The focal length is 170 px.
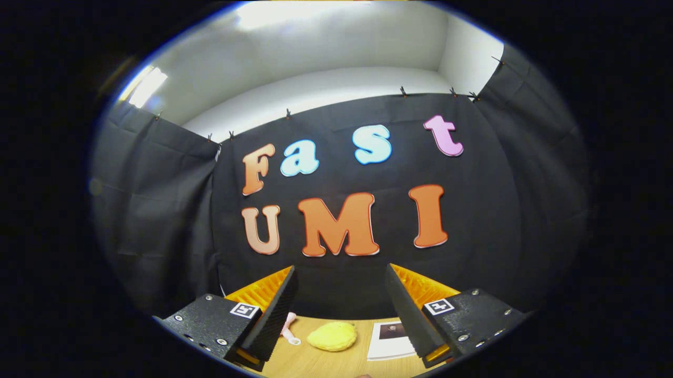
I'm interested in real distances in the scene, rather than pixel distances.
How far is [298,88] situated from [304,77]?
0.242m

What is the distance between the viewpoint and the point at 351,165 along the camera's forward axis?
81.8 cm

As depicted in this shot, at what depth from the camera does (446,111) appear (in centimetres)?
68.6

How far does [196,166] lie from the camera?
3.234ft

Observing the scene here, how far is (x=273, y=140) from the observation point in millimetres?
1032

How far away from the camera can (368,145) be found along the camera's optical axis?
80.8 cm

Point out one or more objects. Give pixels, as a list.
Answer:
- white card (388, 341)
- wooden table (326, 362)
- lit ceiling (315, 37)
- black cloth wall (157, 210)

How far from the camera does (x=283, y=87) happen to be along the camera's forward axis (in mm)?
1516

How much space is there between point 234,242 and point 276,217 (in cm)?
42.7

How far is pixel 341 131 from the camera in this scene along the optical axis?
2.865ft

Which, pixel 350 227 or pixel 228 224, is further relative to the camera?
pixel 228 224

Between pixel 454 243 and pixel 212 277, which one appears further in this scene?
pixel 212 277

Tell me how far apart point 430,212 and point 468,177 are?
0.269m

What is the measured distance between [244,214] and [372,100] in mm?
1114

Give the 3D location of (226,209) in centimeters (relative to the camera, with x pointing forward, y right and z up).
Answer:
(101.1, -79.9, -11.0)

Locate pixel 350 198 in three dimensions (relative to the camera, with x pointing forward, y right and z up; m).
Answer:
(0.787, 0.043, -0.015)

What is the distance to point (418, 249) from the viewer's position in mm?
662
